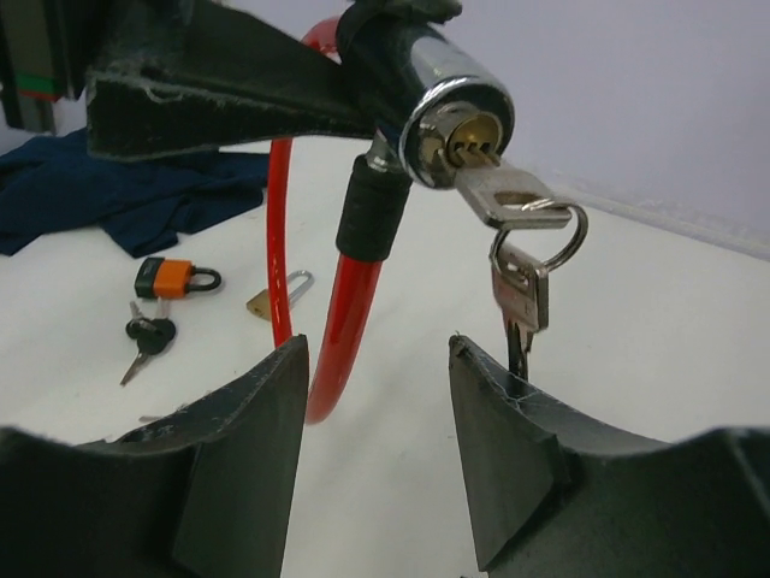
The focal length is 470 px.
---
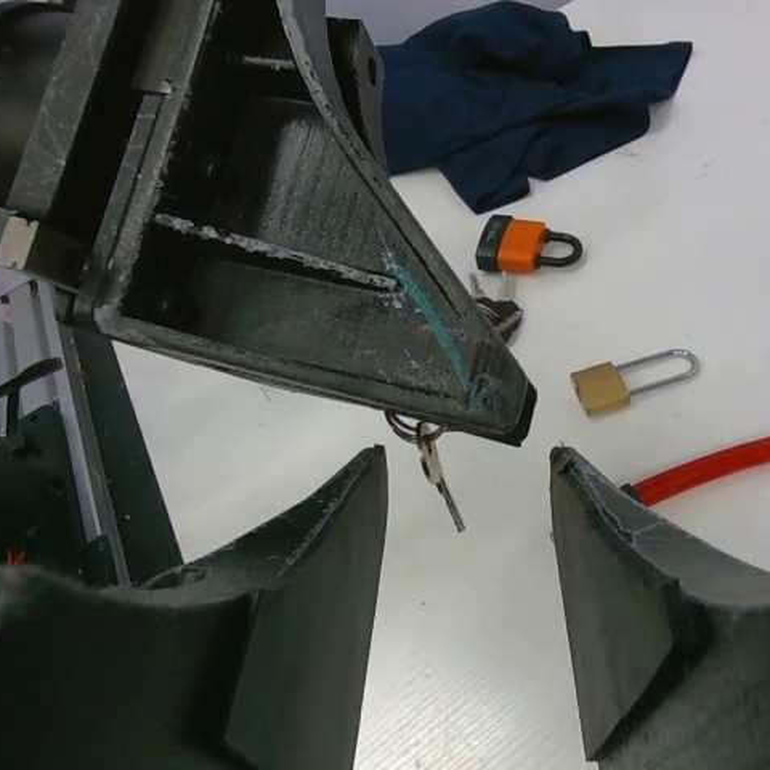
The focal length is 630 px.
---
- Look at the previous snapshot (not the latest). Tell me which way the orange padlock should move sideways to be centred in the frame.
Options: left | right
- right
